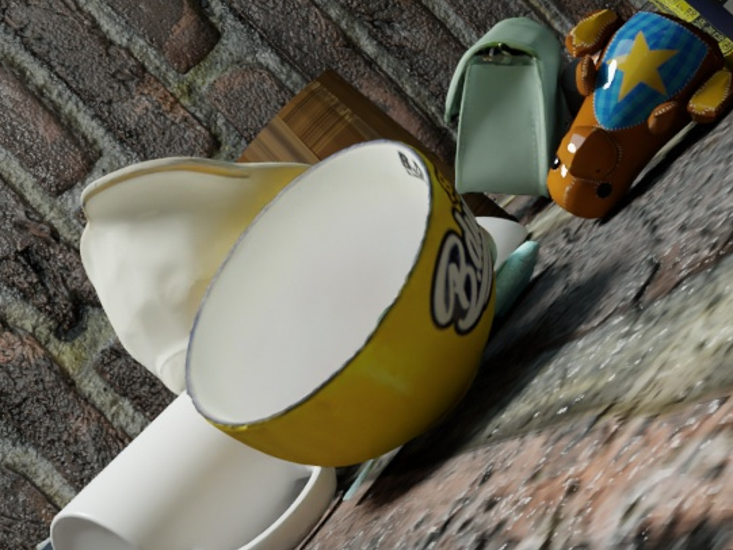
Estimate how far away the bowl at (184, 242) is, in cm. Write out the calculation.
Edge pixels: (304, 163), (173, 394)
Actual span ≈ 12.0 cm
Span in pixels = √((304 - 173)² + (394 - 163)²) = 266 px
Focal length ≈ 1240 px
Depth = focal length × actual span / span in pixels = 1240 × 12.0 / 266 = 55.9 cm
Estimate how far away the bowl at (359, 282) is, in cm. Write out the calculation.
Edge pixels: (349, 146), (347, 466)
Actual span ≈ 11.3 cm
Span in pixels = √((349 - 347)² + (466 - 146)²) = 320 px
Depth = focal length × actual span / span in pixels = 1240 × 11.3 / 320 = 43.8 cm
